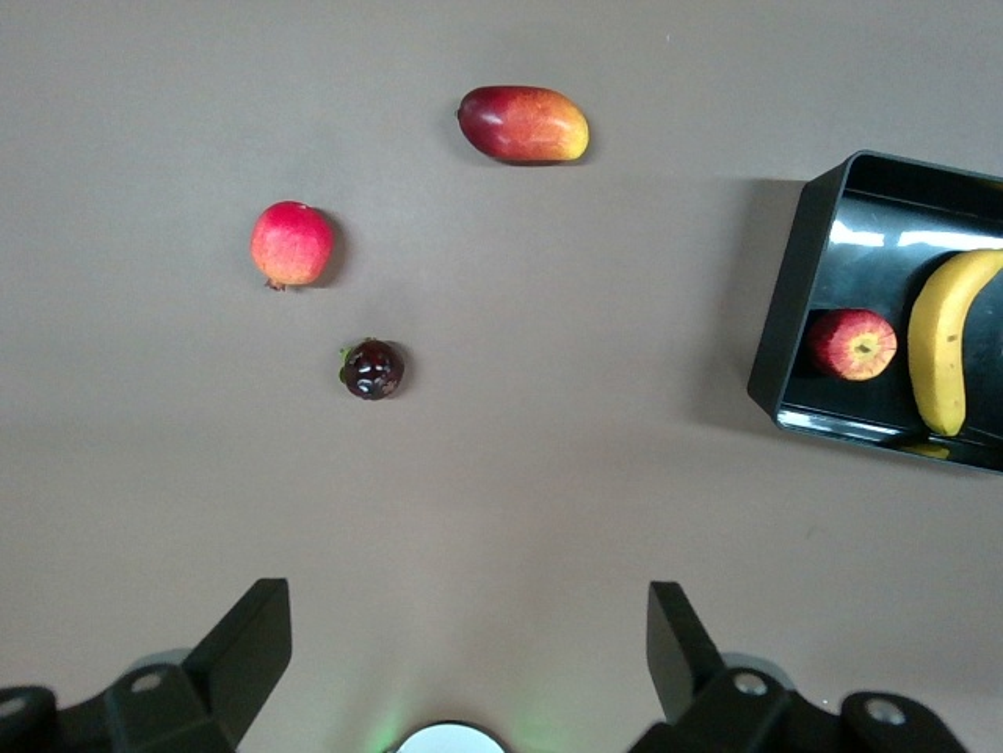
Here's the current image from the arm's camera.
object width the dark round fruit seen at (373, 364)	5.8 centimeters
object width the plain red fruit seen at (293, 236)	7.6 centimeters
